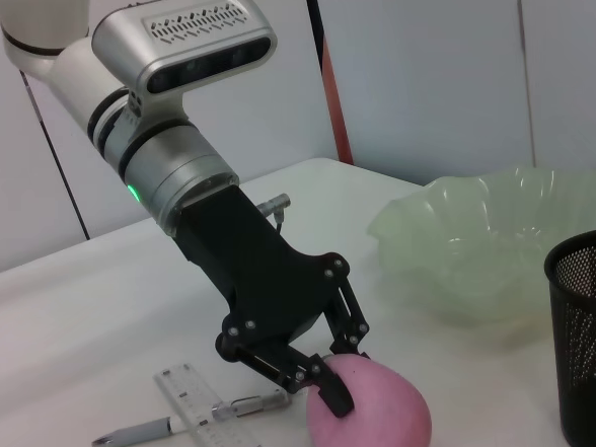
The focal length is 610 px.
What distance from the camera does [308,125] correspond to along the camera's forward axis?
965 millimetres

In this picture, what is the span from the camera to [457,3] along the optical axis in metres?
0.635

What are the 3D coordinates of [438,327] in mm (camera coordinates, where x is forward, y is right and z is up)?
(468, 107, -80)

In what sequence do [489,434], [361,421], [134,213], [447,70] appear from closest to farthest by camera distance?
[361,421] → [489,434] → [447,70] → [134,213]

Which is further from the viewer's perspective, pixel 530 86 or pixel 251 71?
pixel 251 71

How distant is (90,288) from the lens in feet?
2.258

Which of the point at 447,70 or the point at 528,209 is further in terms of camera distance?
the point at 447,70

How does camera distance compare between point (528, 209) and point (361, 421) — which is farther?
point (528, 209)

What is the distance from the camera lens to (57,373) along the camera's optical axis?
53.4 cm

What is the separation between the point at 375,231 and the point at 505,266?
11.5 centimetres

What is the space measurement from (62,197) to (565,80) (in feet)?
2.064

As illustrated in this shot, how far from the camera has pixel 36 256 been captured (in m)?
0.836

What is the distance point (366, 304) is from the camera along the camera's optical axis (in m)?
0.524

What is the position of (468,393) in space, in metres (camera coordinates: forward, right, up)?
(0.395, 0.109, -0.109)

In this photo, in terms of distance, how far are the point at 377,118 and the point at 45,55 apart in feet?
1.801

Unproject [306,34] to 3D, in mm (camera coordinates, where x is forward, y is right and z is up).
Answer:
(925, 13, 284)

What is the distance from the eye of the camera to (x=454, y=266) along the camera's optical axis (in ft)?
1.803

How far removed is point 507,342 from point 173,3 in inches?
12.29

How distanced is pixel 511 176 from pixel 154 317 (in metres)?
0.362

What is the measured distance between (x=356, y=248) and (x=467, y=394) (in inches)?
10.09

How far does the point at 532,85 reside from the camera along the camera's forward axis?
1.916 ft

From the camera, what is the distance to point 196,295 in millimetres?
615

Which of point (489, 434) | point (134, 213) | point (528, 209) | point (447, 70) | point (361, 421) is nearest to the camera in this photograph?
point (361, 421)
